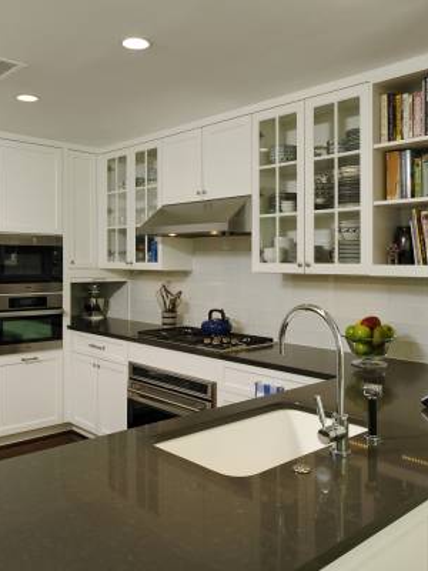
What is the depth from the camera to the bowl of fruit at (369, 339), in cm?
264.3
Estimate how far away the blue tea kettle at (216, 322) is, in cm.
356.2
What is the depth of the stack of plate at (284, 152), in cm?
305.5
